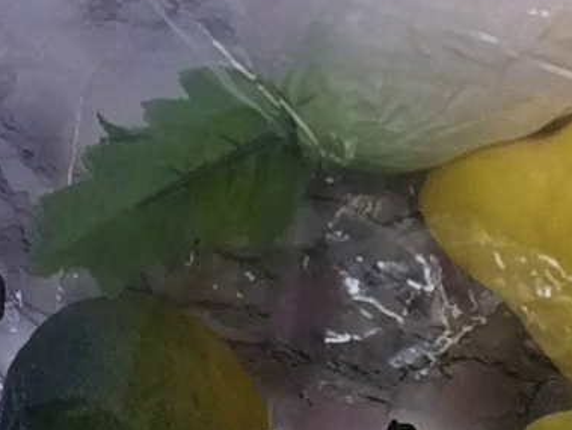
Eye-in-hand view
Q: Who is nearer to the camera, the fake food seen at (124, 421) or the spot at (535, 305)?
A: The fake food seen at (124, 421).
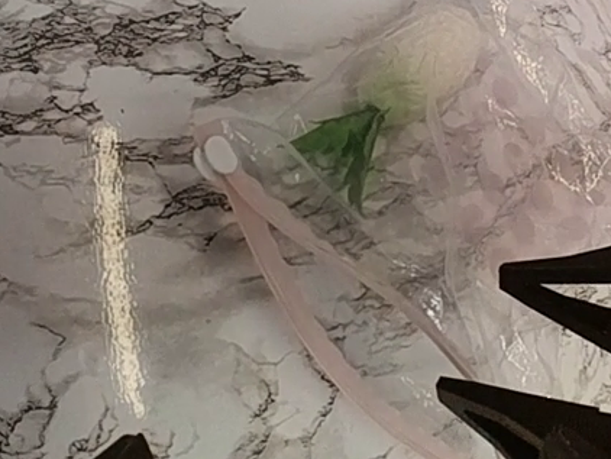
Q: Who is nearer to the camera, the spot at (235, 438) or the bag seen at (506, 144)?
A: The spot at (235, 438).
